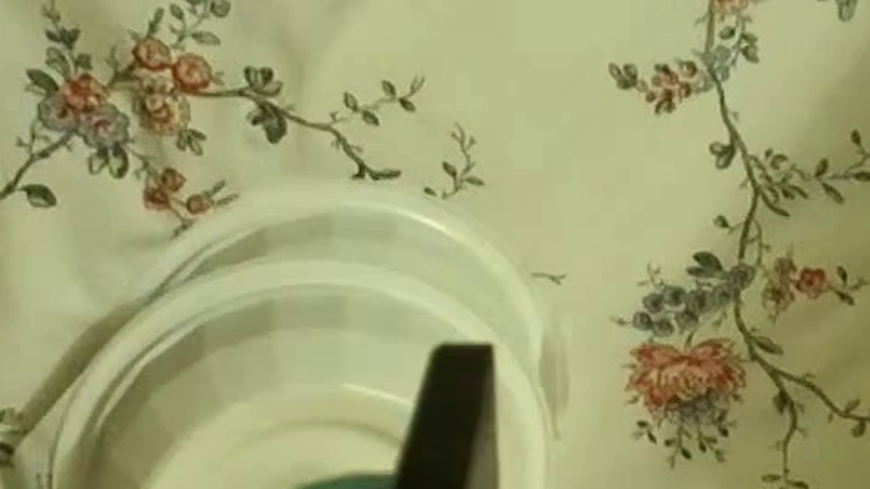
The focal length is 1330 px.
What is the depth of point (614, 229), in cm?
41.3
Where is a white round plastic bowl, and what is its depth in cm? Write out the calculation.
Position in the image: (242, 397)
Endpoints: (55, 416), (549, 407)
Span in the image = sqrt((549 - 55)**2 + (416 - 407)**2) = 494 px
Physical span ~ 13.5 cm
Distance = focal length * physical span / span in the image = 1330 * 13.5 / 494 = 36.3 cm
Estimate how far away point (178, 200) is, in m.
0.376
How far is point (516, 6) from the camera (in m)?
0.389
